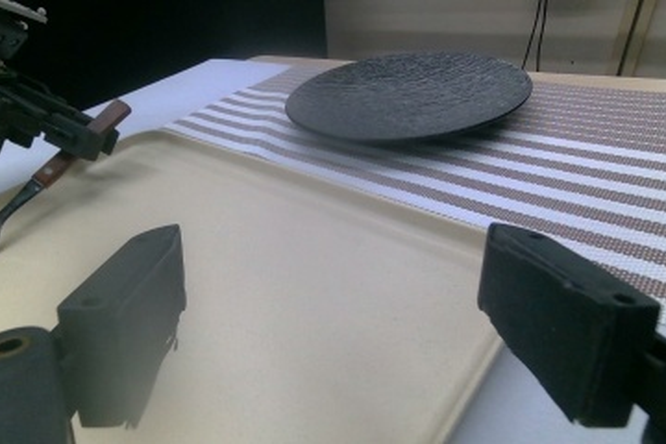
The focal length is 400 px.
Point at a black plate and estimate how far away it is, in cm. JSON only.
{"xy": [400, 97], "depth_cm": 38.1}
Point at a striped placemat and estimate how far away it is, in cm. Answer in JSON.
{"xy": [572, 171], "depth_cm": 25.3}
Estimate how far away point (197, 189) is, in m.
0.309
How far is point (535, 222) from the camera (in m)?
0.219
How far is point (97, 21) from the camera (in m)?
0.813
